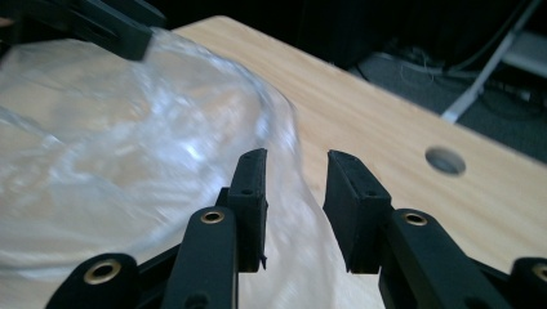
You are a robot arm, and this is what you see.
less depth (the spot at pixel (134, 36) vs the spot at pixel (338, 30)) ... spot at pixel (134, 36)
depth reading for the spot at pixel (432, 75) (centimetres) ... 178
lens-to-spot at pixel (360, 99) distance (centimetres) ... 44
camera range to the spot at pixel (427, 25) (centimetres) ... 178
the spot at pixel (400, 58) distance from viewpoint (centimetres) ... 190
estimated depth of the spot at pixel (213, 219) (centimetres) ... 7
